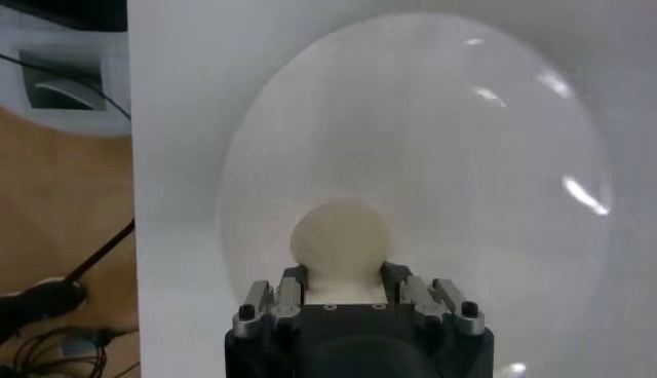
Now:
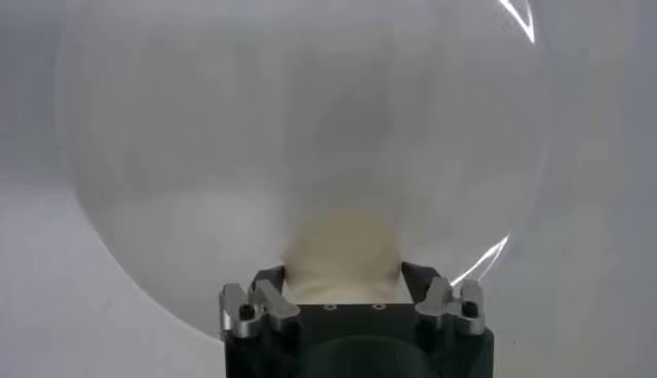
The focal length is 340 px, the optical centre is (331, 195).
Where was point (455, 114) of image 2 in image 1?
[520, 214]
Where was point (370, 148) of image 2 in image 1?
[445, 241]
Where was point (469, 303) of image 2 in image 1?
on the gripper
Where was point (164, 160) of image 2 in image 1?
[285, 250]
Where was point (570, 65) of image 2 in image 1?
[631, 165]
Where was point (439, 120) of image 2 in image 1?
[506, 219]
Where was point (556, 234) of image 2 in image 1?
[616, 314]
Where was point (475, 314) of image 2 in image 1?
on the gripper
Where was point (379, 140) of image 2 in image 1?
[453, 235]
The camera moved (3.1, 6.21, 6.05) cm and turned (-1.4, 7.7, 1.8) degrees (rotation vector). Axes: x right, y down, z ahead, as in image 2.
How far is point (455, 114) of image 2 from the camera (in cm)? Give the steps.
Match in image 1: (520, 214)
Lens distortion: small
With the camera's turn undone = (520, 214) rotated by (1.4, -7.7, -1.8) degrees = (464, 200)
Disparity in y = 200 - 114 = 86 px
Pixels from centre = 200 - 195 = 5 px
Depth = (focal length × move down - pixels from centre × move ahead) / disparity = (340 × 6.21 - 5 × 6.05) / 86 = (2111.4 - 30.25) / 86 = 2081.15 / 86 = 24.2 cm
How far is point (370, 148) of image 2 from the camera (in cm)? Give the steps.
Match in image 1: (445, 241)
Lens distortion: small
With the camera's turn undone = (445, 241) rotated by (1.4, -7.7, -1.8) degrees = (397, 228)
Disparity in y = 228 - 148 = 80 px
Pixels from centre = 228 - 195 = 33 px
Depth = (focal length × move down - pixels from centre × move ahead) / disparity = (340 × 6.21 - 33 × 6.05) / 80 = (2111.4 - 199.65) / 80 = 1911.75 / 80 = 23.9 cm
